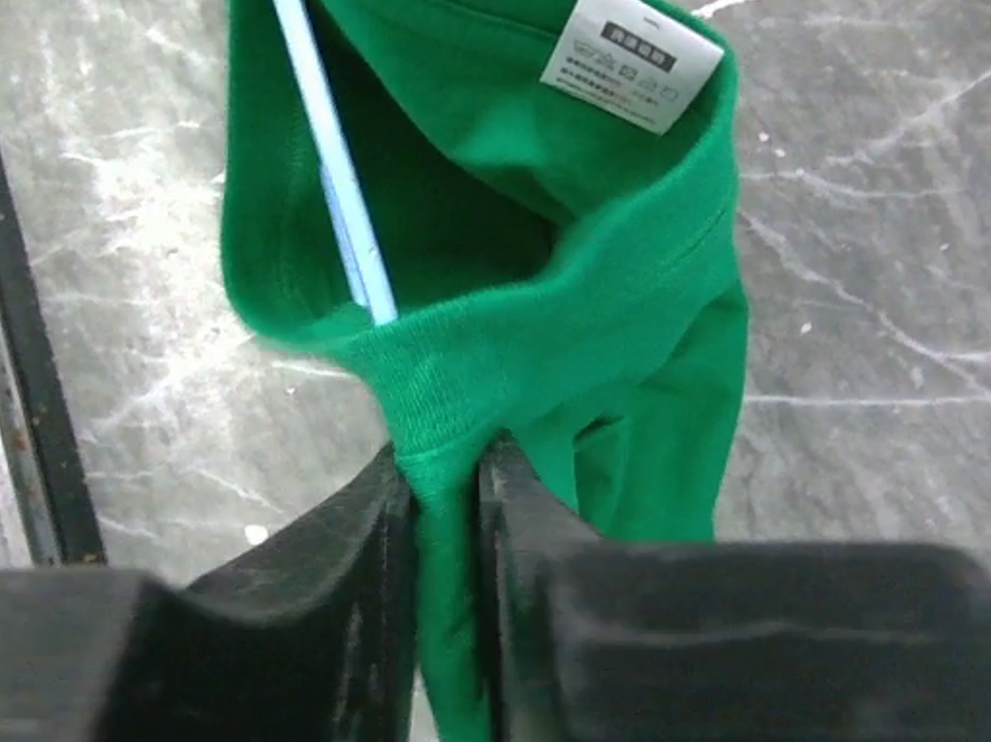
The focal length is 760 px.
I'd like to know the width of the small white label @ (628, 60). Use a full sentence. The true width of the small white label @ (628, 60) is 3.0 cm.
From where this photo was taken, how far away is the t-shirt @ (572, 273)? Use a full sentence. The camera's distance to the t-shirt @ (572, 273) comes out to 12.7 cm.
